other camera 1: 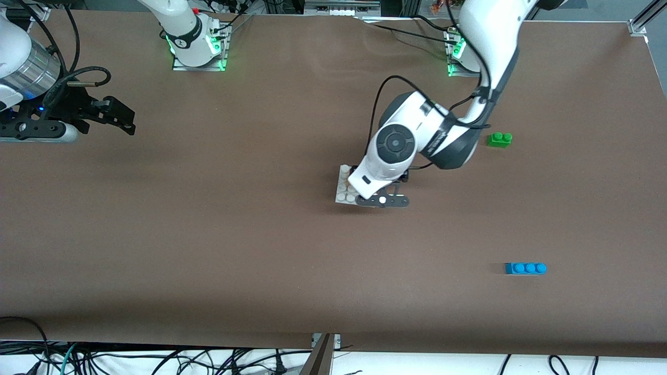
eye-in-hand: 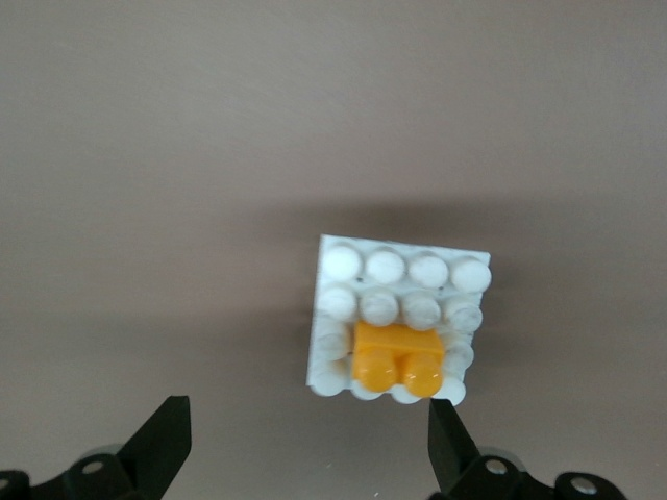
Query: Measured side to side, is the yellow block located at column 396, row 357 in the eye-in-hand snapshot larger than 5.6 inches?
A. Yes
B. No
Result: B
